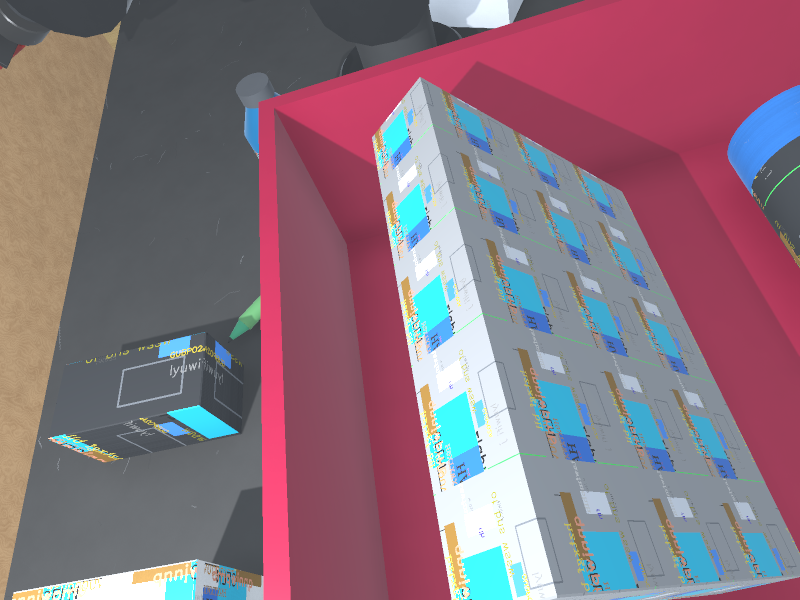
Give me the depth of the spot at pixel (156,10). Maybe 89.4 cm.
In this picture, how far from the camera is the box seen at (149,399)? Roughly 43.5 cm from the viewpoint.
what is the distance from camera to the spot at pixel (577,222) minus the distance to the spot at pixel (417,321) It's 8.2 cm farther away.
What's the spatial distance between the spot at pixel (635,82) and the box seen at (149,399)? It's about 44.4 cm.
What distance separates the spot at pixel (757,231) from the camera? It's 45.6 cm away.
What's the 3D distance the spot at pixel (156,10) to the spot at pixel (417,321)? It comes to 85.2 cm.
